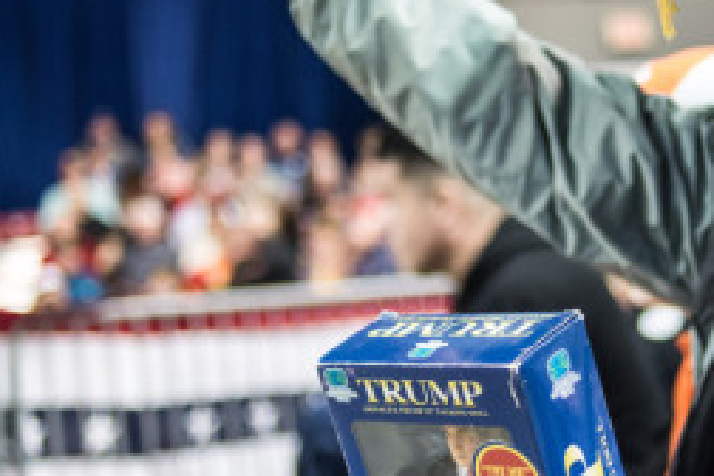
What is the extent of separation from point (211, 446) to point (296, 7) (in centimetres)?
414

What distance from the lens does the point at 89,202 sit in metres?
12.4

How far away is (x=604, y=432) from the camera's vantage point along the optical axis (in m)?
1.09

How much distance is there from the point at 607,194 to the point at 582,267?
977 millimetres

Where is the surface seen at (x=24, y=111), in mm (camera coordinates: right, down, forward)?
(-3218, -1221, 15164)

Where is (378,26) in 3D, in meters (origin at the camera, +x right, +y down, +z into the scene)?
(0.03, -0.24, 1.75)

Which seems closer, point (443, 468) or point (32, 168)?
point (443, 468)

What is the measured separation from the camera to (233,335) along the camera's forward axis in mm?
5921

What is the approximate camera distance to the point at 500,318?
113cm

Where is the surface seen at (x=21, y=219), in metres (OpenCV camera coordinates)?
(-3.20, -0.17, 14.92)

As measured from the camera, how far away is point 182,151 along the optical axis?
48.2 feet

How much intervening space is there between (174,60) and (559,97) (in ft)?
43.8

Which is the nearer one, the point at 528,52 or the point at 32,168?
the point at 528,52

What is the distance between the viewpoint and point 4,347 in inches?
191

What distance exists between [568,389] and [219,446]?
191 inches

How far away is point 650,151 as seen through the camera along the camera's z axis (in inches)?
69.7

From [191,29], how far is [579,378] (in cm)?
1403

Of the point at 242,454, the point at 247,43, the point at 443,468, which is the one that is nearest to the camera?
the point at 443,468

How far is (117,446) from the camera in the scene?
5.48 meters

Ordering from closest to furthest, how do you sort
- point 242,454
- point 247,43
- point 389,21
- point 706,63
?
point 389,21 → point 706,63 → point 242,454 → point 247,43

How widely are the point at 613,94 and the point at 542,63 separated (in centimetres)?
10

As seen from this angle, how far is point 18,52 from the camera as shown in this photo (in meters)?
15.0

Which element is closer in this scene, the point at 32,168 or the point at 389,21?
the point at 389,21
